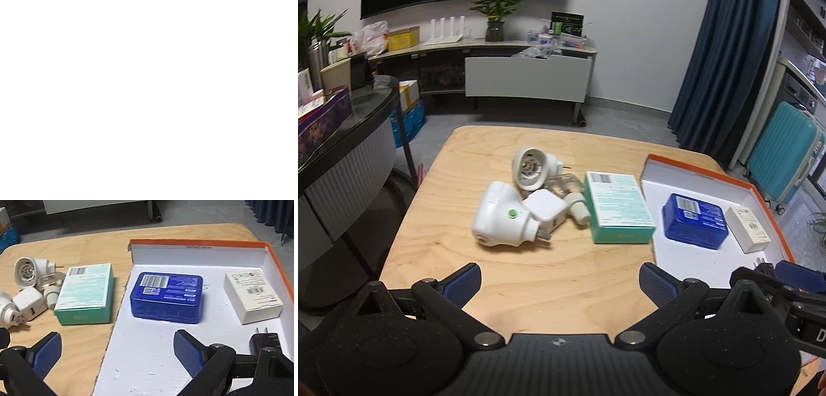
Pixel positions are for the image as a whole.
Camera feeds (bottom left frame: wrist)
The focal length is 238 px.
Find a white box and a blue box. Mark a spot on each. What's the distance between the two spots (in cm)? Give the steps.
White box: at (254, 295), depth ≈ 25.9 cm
Blue box: at (165, 298), depth ≈ 27.3 cm
Difference across the image ≈ 11.2 cm
Depth difference = 27.3 - 25.9 = 1.4 cm
Total distance = √(difference across the image² + depth difference²) = √(11.2² + 1.4²) = 11.3 cm
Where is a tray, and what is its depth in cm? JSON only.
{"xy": [288, 309], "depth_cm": 22.8}
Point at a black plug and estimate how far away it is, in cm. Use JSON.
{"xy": [264, 339], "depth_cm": 21.0}
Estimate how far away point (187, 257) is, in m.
0.358
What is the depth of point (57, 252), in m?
0.478
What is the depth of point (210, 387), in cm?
6.4
